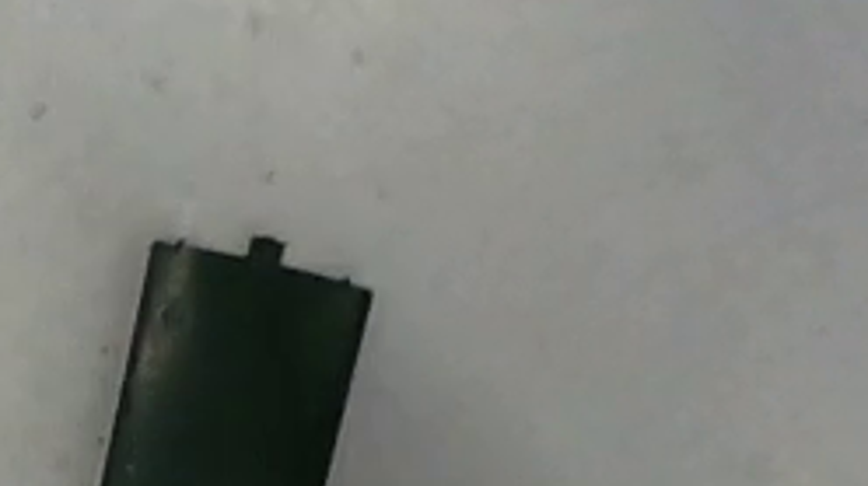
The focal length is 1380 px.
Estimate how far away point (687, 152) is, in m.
0.24
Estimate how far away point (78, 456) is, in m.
0.24
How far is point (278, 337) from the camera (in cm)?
23.8
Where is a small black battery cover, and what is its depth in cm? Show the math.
Position in the image: (232, 414)
Edges: (125, 383), (337, 429)
Size in pixels = sqrt((337 - 125)**2 + (429 - 383)**2) = 217 px
Actual size ~ 3.8 cm
Depth = focal length * actual size / size in pixels = 1380 * 3.8 / 217 = 24.2 cm
